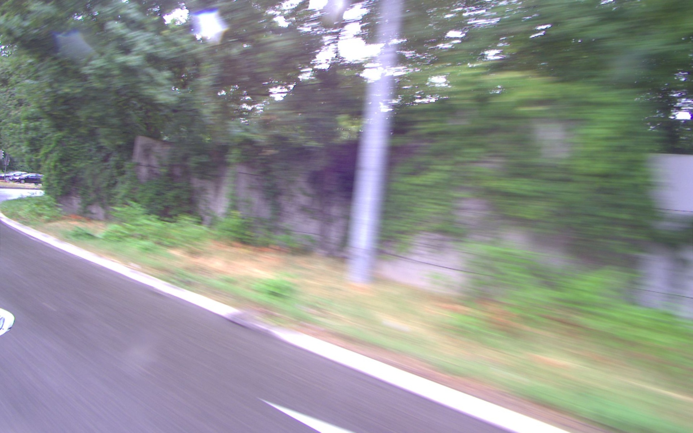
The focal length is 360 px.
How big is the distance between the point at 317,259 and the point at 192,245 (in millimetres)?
3162

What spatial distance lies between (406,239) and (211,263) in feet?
13.0

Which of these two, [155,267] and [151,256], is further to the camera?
[151,256]

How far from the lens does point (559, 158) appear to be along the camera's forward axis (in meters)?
5.79

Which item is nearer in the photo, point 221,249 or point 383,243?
point 383,243

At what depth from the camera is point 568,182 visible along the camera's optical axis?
579 cm

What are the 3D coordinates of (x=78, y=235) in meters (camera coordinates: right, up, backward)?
(-6.77, -0.23, -8.94)

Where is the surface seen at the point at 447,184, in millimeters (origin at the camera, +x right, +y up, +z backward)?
(1802, 724, -6484)

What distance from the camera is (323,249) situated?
9606 mm

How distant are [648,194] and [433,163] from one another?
12.3ft

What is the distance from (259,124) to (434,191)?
3398 mm

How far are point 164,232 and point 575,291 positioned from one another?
8470 millimetres

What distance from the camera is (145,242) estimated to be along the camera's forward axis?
792 cm

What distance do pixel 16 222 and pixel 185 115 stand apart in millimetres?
6460

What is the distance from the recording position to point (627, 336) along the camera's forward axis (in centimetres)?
477

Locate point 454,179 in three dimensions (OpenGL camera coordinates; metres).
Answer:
(1.89, 0.80, -6.30)

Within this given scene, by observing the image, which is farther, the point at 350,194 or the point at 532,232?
the point at 350,194

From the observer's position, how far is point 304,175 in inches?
433

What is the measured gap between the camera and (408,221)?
7.09 meters

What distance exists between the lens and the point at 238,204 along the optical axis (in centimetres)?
1050

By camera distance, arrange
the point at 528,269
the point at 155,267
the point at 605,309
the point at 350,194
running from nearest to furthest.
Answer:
1. the point at 605,309
2. the point at 528,269
3. the point at 155,267
4. the point at 350,194

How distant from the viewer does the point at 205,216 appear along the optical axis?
13.0 metres

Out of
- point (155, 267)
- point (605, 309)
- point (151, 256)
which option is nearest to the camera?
point (605, 309)
